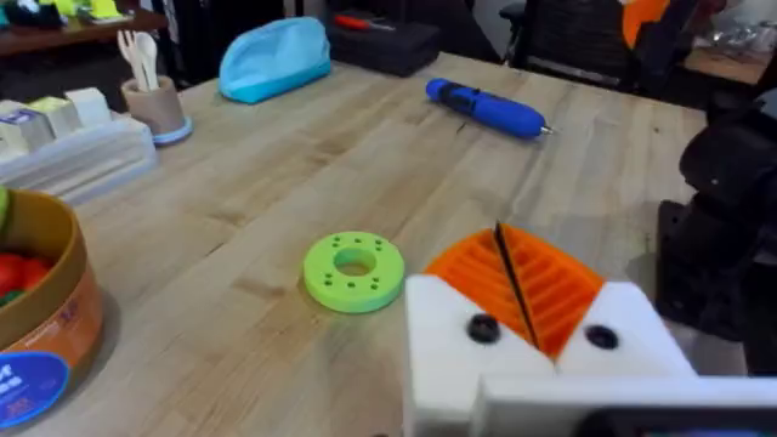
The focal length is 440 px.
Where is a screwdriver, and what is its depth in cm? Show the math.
Location: (500, 113)
Endpoints: (428, 84), (551, 132)
Apparent size = √((551 − 428)² + (132 − 84)²) = 132 px
Physical size ≈ 21.0 cm
Depth = focal length × physical size / apparent size = 440 × 21.0 / 132 = 70.0 cm
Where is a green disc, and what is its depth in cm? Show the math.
Location: (355, 265)
Endpoints: (304, 272), (403, 272)
Apparent size = 403 − 304 = 99 px
Physical size ≈ 8.5 cm
Depth = focal length × physical size / apparent size = 440 × 8.5 / 99 = 37.8 cm
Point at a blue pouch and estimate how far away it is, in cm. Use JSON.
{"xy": [276, 58], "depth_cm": 70.1}
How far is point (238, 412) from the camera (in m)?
0.293
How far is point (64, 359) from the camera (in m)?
0.272
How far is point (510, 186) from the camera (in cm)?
54.5
